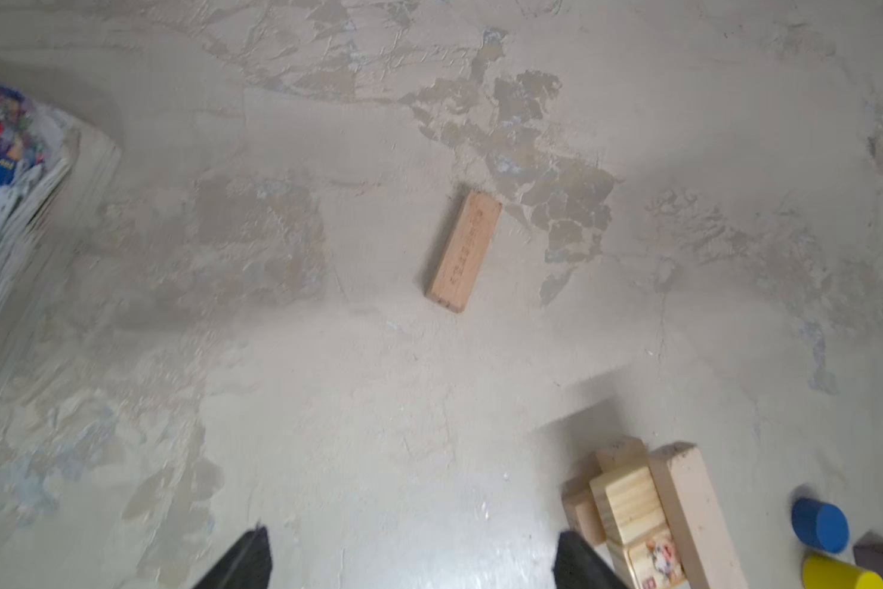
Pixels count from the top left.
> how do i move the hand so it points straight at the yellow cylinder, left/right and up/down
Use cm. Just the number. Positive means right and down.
(28.6, 19.8)
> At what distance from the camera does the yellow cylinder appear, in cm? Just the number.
26.5
